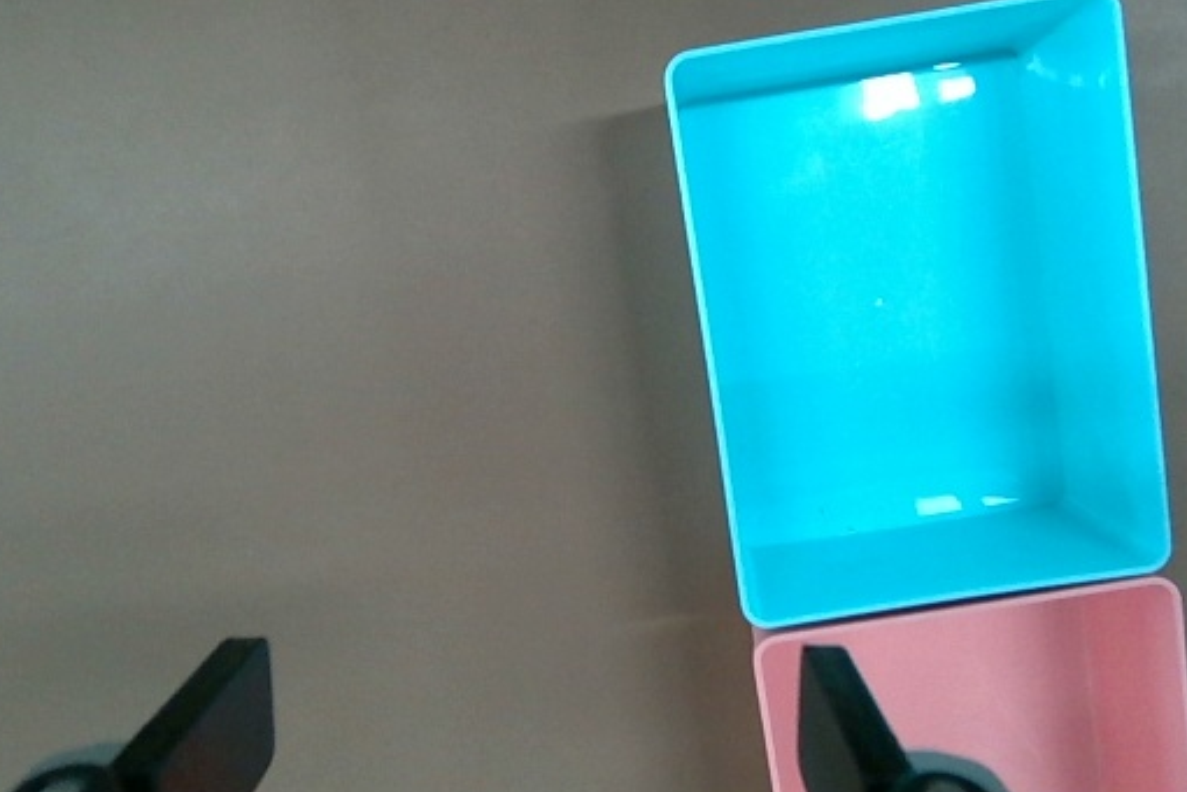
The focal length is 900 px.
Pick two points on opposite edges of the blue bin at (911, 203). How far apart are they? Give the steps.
Actual size: about 25.0 cm
Opposite edges: (705, 340), (1143, 276)
Apparent size = sqrt((1143 - 705)^2 + (340 - 276)^2) = 443 px
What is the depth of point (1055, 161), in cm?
54.0
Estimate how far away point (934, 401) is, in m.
0.59
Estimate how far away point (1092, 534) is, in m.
0.54
